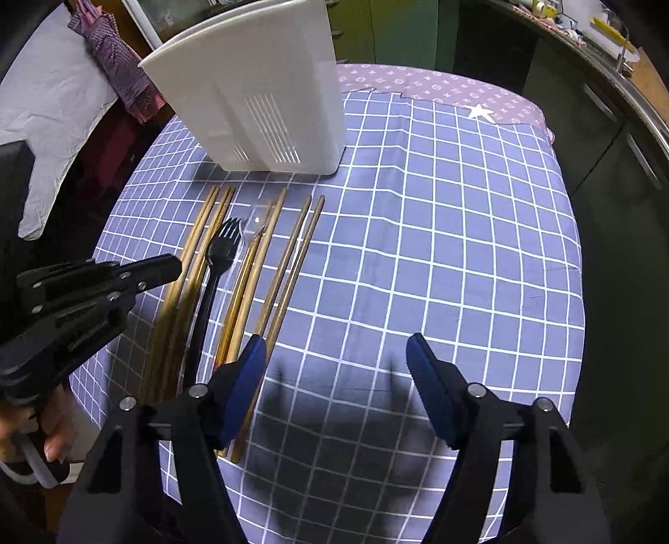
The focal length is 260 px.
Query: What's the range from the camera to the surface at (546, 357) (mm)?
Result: 142 millimeters.
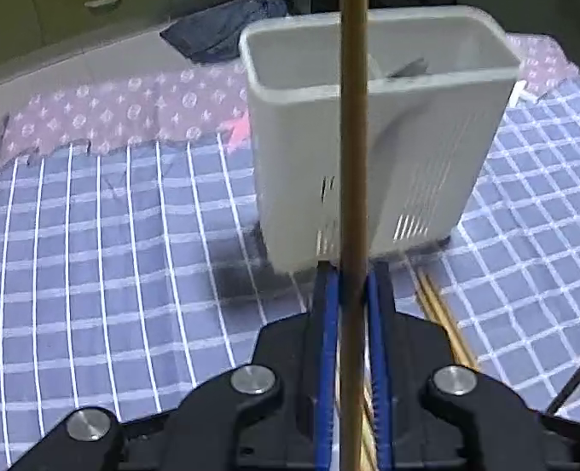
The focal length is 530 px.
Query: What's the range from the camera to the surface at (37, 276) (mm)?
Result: 353 millimeters.
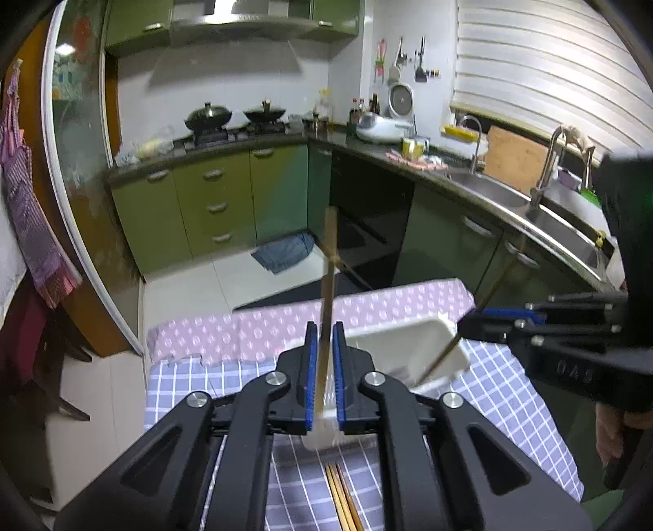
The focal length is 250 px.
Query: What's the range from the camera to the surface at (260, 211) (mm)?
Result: 1641 millimeters.
